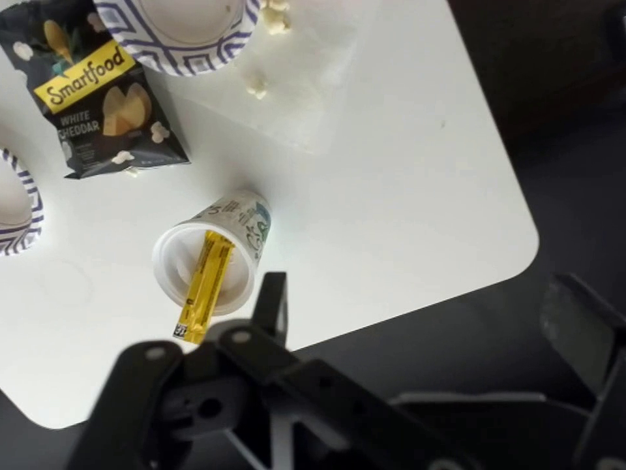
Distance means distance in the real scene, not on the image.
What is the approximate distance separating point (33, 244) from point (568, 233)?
27.59 inches

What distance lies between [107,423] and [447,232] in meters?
0.444

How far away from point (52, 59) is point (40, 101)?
49 mm

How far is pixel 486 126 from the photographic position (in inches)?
17.40

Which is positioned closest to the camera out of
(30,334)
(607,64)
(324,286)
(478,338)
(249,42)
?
(249,42)

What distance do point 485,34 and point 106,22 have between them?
36.78 inches

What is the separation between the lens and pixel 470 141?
1.476 feet

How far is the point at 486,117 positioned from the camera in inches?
17.27

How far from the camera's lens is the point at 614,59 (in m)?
1.065

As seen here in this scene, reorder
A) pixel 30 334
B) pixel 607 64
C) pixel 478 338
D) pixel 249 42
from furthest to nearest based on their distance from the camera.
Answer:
pixel 607 64 > pixel 478 338 > pixel 30 334 > pixel 249 42

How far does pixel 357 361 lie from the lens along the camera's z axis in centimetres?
83.4

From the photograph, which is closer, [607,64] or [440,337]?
[440,337]

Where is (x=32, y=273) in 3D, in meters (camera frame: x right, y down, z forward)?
(-0.353, 0.048, 0.612)

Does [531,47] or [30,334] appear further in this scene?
[531,47]

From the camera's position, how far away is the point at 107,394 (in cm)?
9.6

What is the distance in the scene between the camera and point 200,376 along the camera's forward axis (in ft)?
0.365

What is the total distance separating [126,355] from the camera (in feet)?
0.356

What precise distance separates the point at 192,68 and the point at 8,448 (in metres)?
1.167

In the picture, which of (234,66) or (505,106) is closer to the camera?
(234,66)

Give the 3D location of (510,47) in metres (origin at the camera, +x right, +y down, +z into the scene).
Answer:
(0.458, -0.433, 1.101)

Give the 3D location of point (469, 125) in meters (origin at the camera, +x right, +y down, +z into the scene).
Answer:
(0.146, -0.102, 0.444)

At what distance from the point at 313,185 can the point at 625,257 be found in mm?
502

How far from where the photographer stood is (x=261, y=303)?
134 mm
